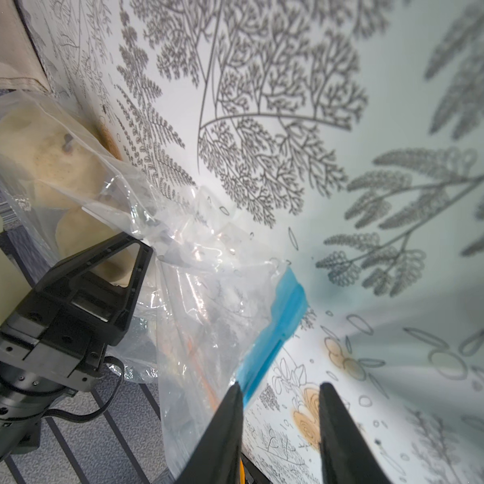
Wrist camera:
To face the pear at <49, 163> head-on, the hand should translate 0.167 m left and 0.049 m up.
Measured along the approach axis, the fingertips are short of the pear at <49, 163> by 0.135 m.
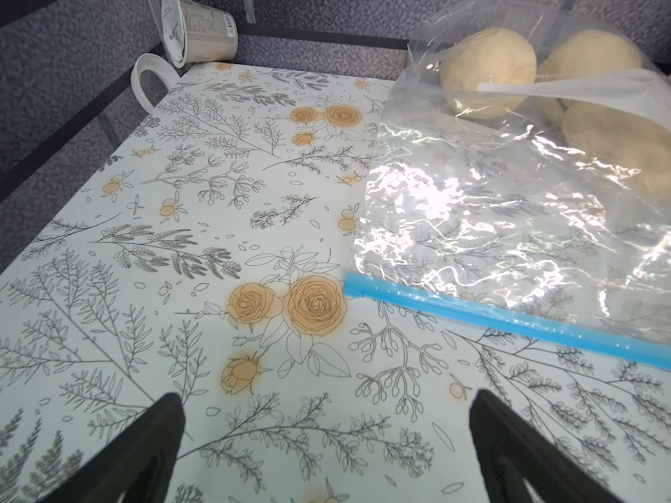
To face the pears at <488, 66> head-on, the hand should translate 0.145 m right and 0.096 m up.
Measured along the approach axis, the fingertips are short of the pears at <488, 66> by 0.231 m.
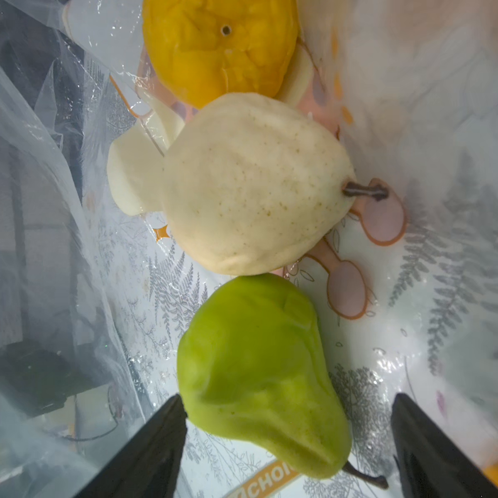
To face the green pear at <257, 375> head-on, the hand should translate 0.011 m left and 0.002 m up.
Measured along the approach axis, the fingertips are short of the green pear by 0.011 m.
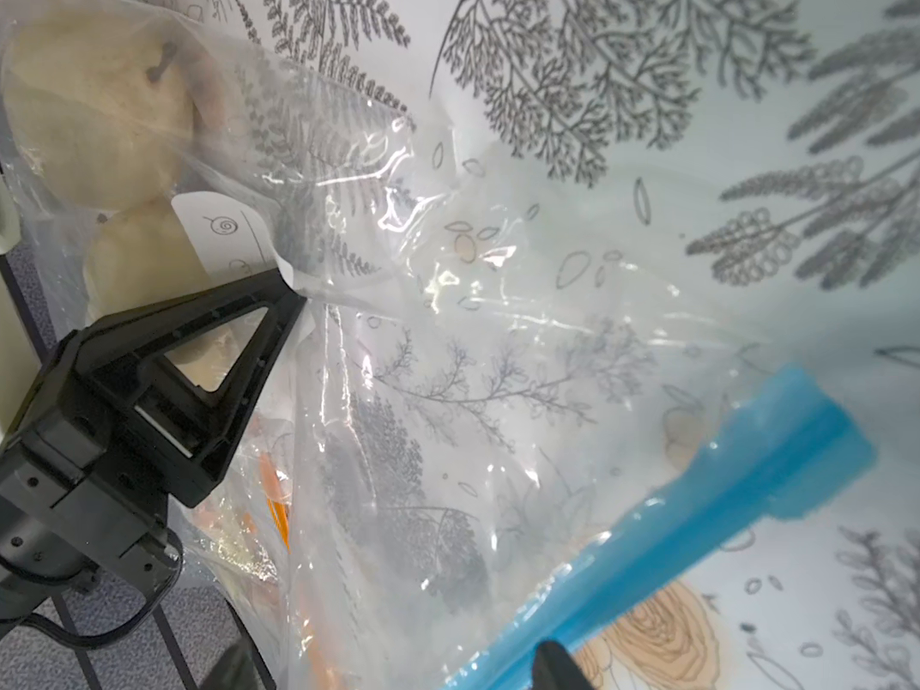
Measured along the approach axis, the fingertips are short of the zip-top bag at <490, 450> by 0.075 m.
